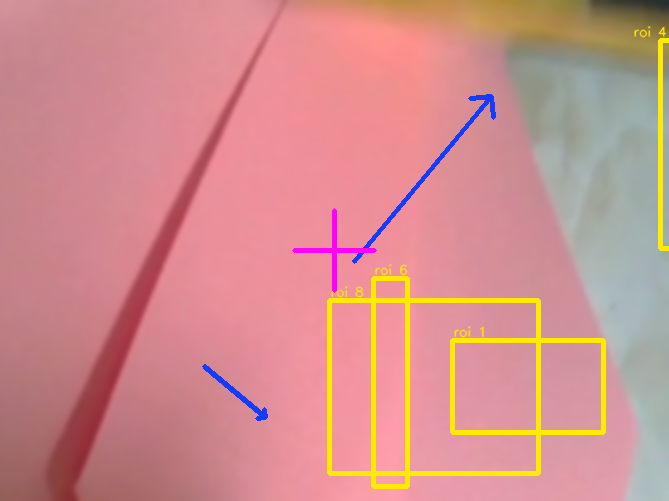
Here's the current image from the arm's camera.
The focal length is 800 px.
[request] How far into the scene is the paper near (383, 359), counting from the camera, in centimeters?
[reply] 11 centimeters
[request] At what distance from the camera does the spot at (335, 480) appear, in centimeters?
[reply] 10 centimeters
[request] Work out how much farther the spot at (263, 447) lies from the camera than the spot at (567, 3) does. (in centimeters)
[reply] 2 centimeters
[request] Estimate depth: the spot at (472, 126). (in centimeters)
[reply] 12 centimeters
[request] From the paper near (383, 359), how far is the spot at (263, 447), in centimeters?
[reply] 2 centimeters
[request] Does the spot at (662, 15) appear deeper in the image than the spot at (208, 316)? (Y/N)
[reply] N
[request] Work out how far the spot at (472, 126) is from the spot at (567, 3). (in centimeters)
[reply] 5 centimeters
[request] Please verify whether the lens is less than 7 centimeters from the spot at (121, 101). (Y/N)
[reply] N
